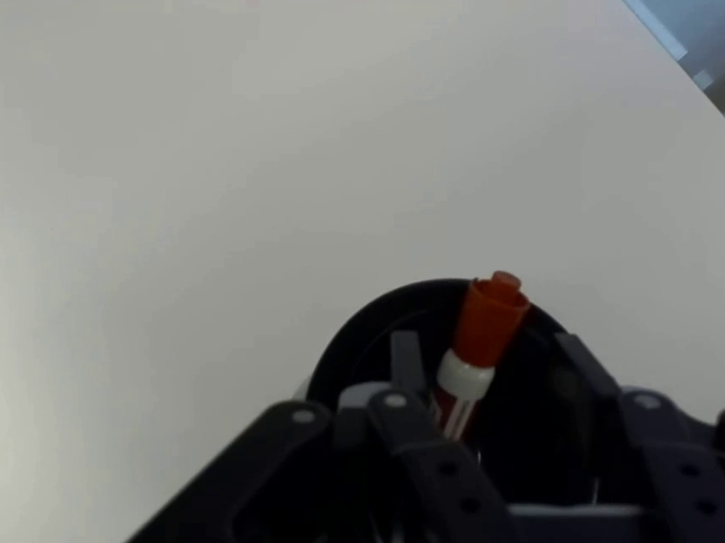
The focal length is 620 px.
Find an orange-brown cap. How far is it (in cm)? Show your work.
Pixel: (495, 302)
Endpoints: (465, 361), (511, 274)
Apparent span = √((511 − 465)² + (361 − 274)²) = 98 px
Actual span ≈ 2.9 cm
Distance = focal length × actual span / apparent span = 620 × 2.9 / 98 = 18.3 cm
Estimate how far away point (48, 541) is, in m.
0.223
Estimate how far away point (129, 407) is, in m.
0.243
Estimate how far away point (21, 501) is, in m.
0.224
